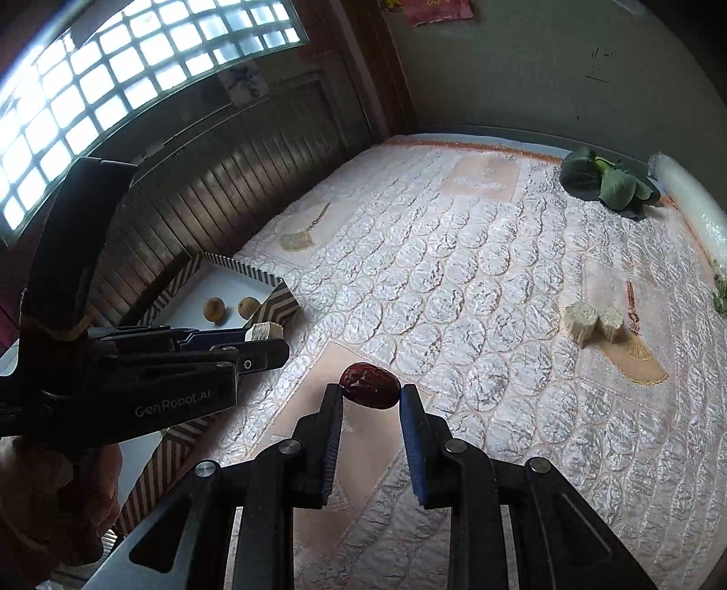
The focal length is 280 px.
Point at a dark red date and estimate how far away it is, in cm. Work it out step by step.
Position in the image: (370, 385)
Edge pixels: (363, 405), (378, 366)
Apparent size = √((378 - 363)² + (405 - 366)²) = 42 px
Real size ≈ 1.9 cm
Depth = focal length × real size / apparent size = 280 × 1.9 / 42 = 12.7 cm
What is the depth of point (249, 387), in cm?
22.7
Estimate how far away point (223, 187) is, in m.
0.380
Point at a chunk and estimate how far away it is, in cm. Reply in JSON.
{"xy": [264, 330], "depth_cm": 17.6}
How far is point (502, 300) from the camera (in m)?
0.207
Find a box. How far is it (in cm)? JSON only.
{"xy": [273, 302], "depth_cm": 23.9}
